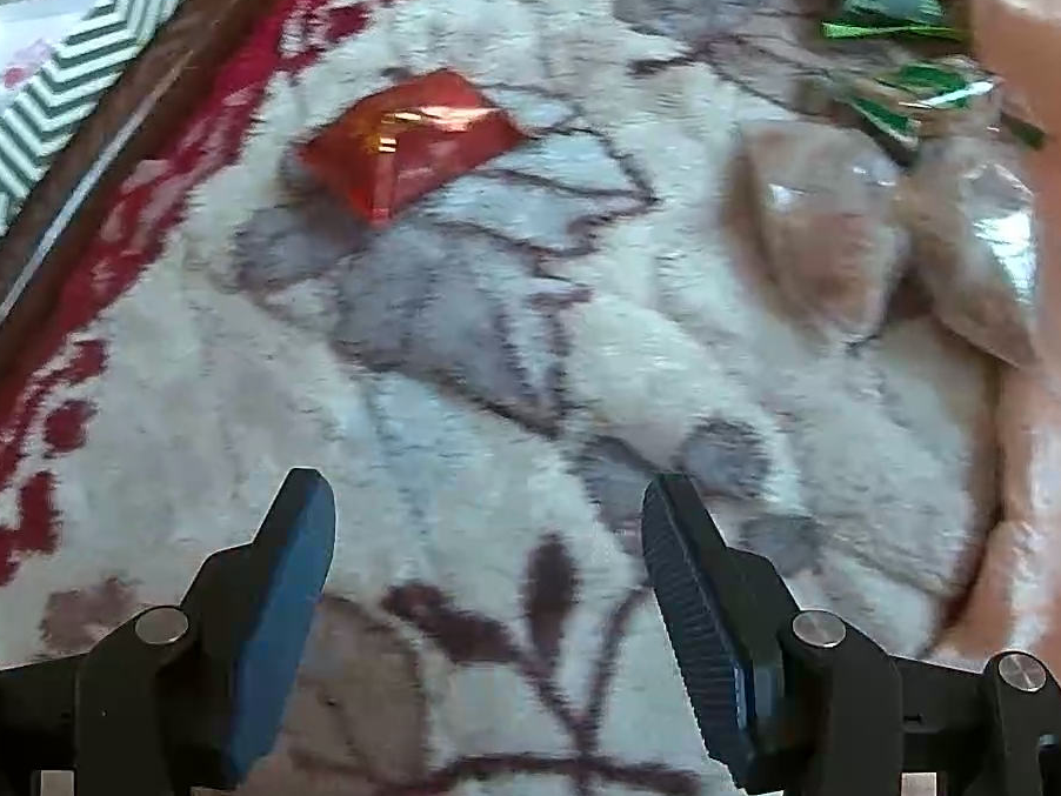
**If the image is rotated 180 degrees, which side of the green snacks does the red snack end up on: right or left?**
right

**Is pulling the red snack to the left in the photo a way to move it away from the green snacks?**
yes

